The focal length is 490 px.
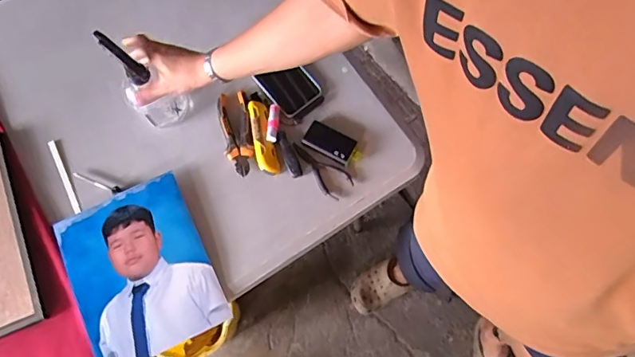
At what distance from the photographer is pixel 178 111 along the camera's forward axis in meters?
0.796

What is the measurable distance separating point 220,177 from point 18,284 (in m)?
0.339

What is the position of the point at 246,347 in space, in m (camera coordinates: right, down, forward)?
(-0.199, 0.475, 1.366)

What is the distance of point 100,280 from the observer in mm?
726

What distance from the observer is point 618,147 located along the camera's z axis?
0.281 metres

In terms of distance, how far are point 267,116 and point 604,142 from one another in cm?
56.8

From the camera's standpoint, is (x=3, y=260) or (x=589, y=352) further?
(x=3, y=260)

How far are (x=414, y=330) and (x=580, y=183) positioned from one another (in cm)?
116.6

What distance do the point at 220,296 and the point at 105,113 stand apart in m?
0.377

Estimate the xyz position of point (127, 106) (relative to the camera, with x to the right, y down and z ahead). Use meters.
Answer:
(-0.323, -0.123, 0.824)

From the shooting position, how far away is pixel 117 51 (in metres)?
0.672

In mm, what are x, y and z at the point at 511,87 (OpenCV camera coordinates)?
(123, -58, 306)

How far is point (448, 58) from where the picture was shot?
1.117 ft

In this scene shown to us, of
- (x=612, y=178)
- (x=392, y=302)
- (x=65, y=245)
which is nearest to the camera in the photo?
(x=612, y=178)

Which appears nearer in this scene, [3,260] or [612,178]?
[612,178]

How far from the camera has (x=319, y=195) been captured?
772mm

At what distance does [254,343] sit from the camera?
137.1cm

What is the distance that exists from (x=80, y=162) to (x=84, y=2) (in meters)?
0.303

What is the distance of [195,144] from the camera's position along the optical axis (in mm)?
803

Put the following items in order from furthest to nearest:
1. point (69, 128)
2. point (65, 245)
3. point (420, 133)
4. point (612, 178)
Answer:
point (420, 133) → point (69, 128) → point (65, 245) → point (612, 178)

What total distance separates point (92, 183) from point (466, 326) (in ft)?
3.563

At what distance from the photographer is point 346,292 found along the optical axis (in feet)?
4.698

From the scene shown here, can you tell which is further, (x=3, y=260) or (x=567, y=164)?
(x=3, y=260)
